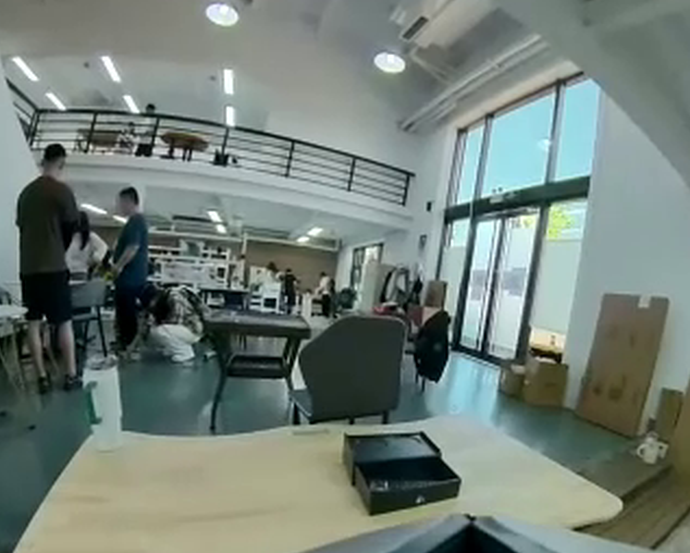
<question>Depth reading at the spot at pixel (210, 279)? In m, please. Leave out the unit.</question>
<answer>5.58</answer>
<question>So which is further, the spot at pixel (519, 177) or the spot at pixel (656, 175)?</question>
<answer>spot at pixel (519, 177)</answer>
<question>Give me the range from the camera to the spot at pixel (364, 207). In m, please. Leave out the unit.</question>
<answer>6.77</answer>
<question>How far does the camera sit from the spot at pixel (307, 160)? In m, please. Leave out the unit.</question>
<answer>6.73</answer>
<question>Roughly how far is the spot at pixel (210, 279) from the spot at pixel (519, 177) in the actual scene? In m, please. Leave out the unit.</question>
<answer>5.00</answer>
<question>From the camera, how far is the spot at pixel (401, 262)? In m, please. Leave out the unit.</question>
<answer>6.86</answer>
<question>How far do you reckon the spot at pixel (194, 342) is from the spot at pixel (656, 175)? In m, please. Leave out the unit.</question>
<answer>4.80</answer>
